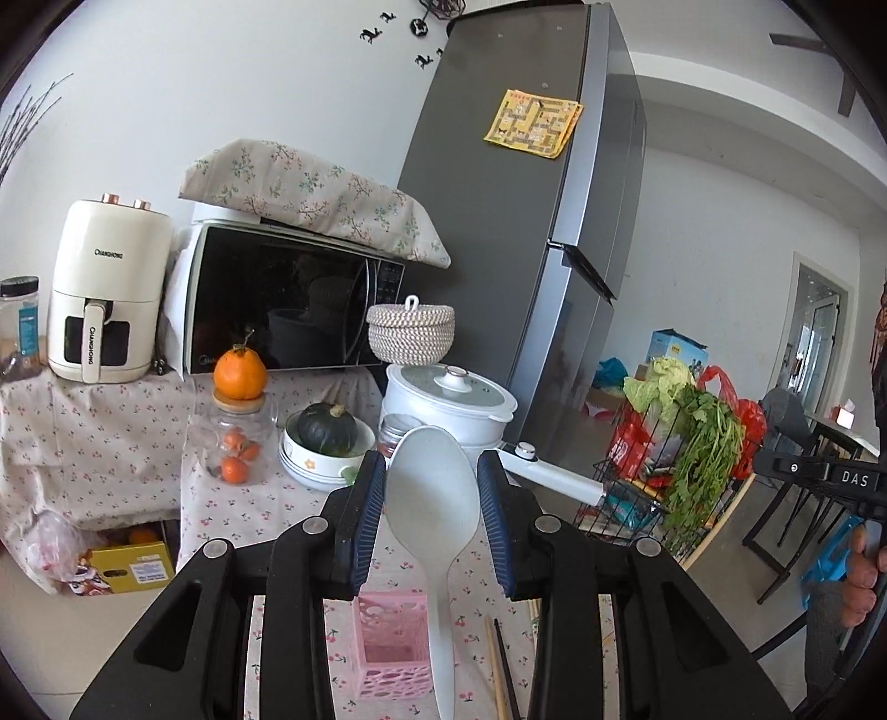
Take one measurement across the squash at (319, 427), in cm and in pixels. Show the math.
Physical span: about 10.2 cm
Edge pixels: (296, 425), (358, 433)
Apparent span = sqrt((358 - 296)^2 + (433 - 425)^2) = 63 px
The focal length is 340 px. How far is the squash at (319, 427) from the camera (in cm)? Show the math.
Distance = focal length * physical span / apparent span = 340 * 10.2 / 63 = 55.0 cm
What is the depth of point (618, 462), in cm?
60.1
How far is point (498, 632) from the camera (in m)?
0.316
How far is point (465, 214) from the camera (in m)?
0.873
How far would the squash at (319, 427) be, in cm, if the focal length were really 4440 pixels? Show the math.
Distance = focal length * physical span / apparent span = 4440 * 10.2 / 63 = 718.9 cm
